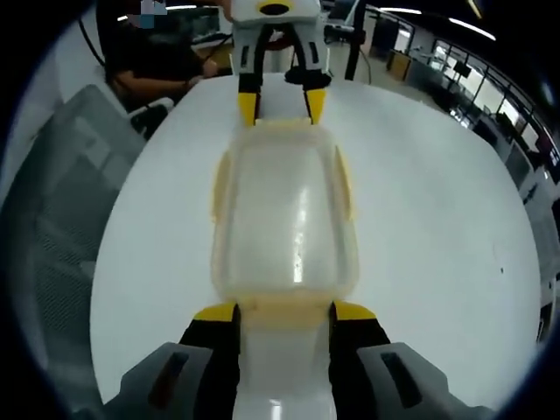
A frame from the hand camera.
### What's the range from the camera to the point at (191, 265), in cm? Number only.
14.2

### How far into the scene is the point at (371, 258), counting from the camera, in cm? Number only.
14.9

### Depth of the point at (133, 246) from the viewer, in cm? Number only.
14.6

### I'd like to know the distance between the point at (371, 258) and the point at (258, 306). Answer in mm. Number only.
104

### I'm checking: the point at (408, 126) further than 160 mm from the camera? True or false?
true

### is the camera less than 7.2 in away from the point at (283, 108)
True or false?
false

